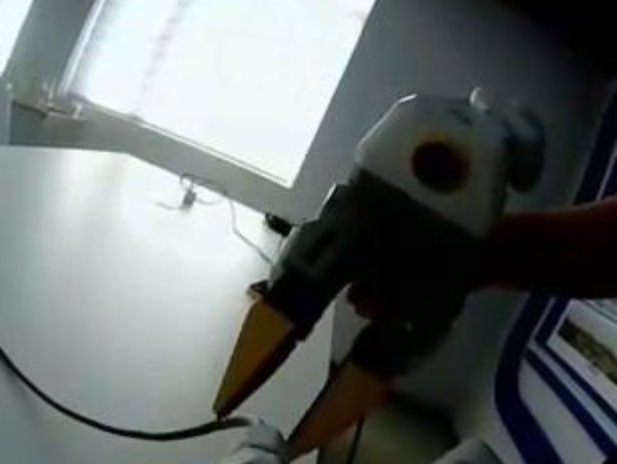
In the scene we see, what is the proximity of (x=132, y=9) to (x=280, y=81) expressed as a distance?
117.7cm

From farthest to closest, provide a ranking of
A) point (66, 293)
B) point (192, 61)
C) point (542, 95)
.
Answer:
point (192, 61)
point (542, 95)
point (66, 293)

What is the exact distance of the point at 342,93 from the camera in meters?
2.236

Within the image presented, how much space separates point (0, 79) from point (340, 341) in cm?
316.2

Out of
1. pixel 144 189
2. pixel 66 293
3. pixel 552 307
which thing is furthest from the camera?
pixel 552 307

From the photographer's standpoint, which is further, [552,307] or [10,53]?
[10,53]

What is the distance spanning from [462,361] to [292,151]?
159.0 cm

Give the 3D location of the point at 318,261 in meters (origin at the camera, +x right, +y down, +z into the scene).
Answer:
(0.005, 0.013, 0.194)

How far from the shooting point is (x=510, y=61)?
2.084 m

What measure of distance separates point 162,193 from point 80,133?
1356 mm

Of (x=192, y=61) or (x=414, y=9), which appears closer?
(x=414, y=9)

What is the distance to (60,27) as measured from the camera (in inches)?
94.34

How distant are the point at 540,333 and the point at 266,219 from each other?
1460 mm

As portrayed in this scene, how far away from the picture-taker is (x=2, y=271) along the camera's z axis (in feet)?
1.570

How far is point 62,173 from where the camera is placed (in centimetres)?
112.7

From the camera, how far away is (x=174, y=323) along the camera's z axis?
597mm

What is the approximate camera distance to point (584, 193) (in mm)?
1924

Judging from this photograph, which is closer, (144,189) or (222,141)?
(144,189)

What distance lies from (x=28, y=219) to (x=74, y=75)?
235.0cm

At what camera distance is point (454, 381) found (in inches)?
93.79

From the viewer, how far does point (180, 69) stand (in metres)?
2.394

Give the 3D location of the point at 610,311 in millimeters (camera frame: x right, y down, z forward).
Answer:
(1304, 277, 1444)

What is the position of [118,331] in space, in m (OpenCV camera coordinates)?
(-0.247, 0.126, 0.501)
